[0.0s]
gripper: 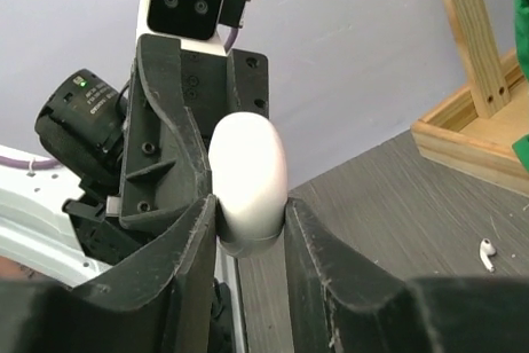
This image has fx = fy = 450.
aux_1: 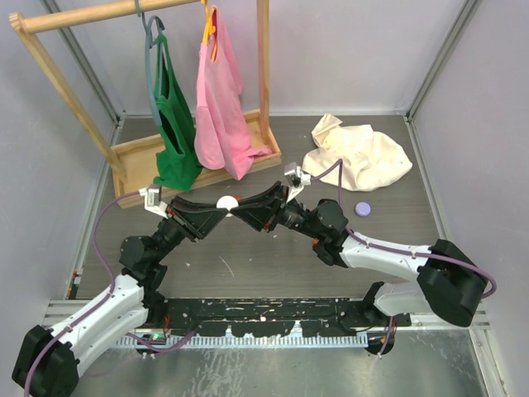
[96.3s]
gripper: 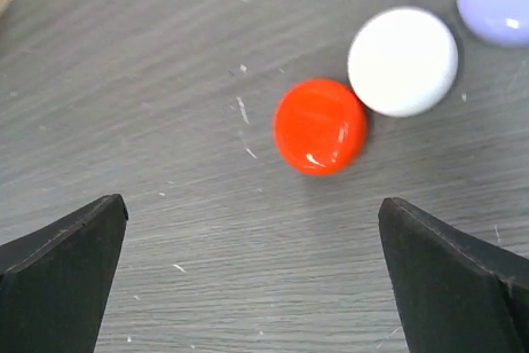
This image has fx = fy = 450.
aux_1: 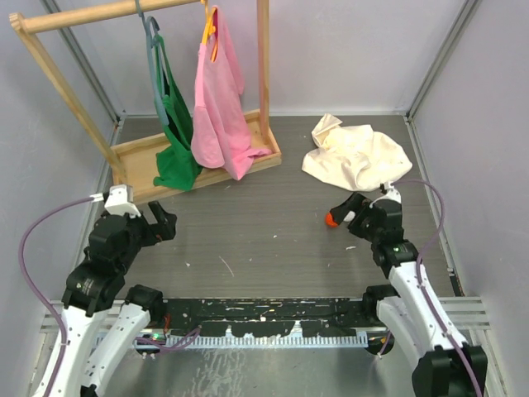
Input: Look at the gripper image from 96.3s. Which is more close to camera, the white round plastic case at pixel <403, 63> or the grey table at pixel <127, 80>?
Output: white round plastic case
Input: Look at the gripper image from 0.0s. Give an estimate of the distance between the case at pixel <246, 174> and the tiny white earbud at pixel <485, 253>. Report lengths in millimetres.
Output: 394
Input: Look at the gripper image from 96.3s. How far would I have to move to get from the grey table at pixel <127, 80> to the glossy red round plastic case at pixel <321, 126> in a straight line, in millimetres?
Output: 166
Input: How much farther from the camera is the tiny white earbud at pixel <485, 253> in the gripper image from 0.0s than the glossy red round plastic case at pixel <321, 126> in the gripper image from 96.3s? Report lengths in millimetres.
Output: 222
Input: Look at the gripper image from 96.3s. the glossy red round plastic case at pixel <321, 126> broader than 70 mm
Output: no
